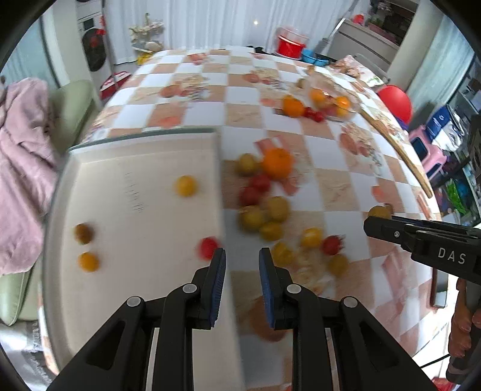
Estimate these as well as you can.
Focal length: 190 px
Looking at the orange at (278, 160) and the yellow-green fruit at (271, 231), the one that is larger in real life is the orange.
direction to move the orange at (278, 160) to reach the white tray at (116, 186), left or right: left
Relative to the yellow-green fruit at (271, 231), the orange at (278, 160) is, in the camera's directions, 12 mm to the right, 75 mm up and 24 mm forward.
